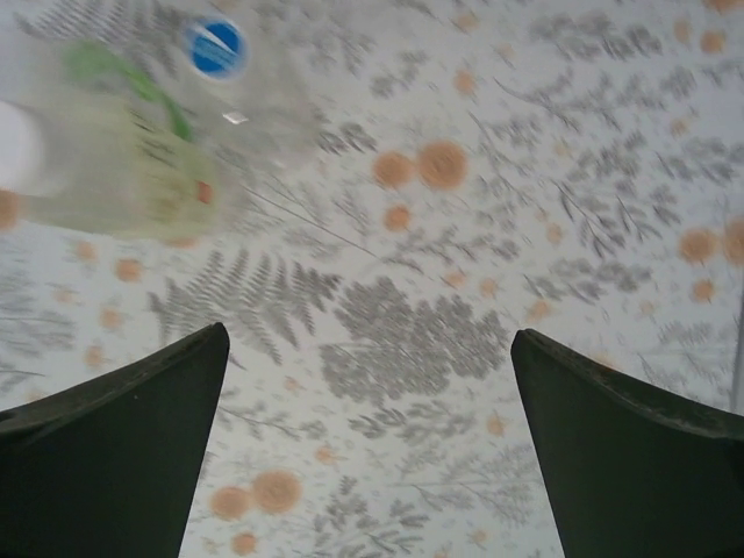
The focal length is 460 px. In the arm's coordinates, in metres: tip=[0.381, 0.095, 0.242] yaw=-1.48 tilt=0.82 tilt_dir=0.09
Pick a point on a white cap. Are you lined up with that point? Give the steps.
White cap: at (14, 147)
Where the gripper would land if it went straight down: (373, 286)
Offset right in the picture: about -0.119 m
Offset up in the picture: about 0.062 m
Picture right, in the arm's axes = (cos(yaw), sin(yaw)) = (cos(-1.48), sin(-1.48)) = (0.091, -0.996)
Picture up, in the arm's axes = (-sin(yaw), cos(yaw)) = (0.996, 0.091)
Move = offset right * picture right + offset up * picture up = -0.119 * (0.091, -0.996) + 0.062 * (0.996, 0.091) = (0.051, 0.124) m
New position = tip + move = (0.381, 0.095) + (0.051, 0.124) = (0.432, 0.219) m
Length of the move = sqrt(0.051^2 + 0.124^2) = 0.134 m
Lined up (within 0.02 m)? 0.134 >= 0.02, so no
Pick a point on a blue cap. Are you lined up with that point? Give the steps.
Blue cap: at (216, 49)
Where the gripper would land if it went straight down: (373, 286)
Offset right in the picture: about -0.069 m
Offset up in the picture: about 0.116 m
Picture right, in the arm's axes = (cos(yaw), sin(yaw)) = (cos(-1.48), sin(-1.48)) = (0.091, -0.996)
Picture up, in the arm's axes = (-sin(yaw), cos(yaw)) = (0.996, 0.091)
Move = offset right * picture right + offset up * picture up = -0.069 * (0.091, -0.996) + 0.116 * (0.996, 0.091) = (0.109, 0.079) m
New position = tip + move = (0.381, 0.095) + (0.109, 0.079) = (0.490, 0.174) m
Length of the move = sqrt(0.109^2 + 0.079^2) = 0.135 m
Lined up (within 0.02 m)? 0.135 >= 0.02, so no
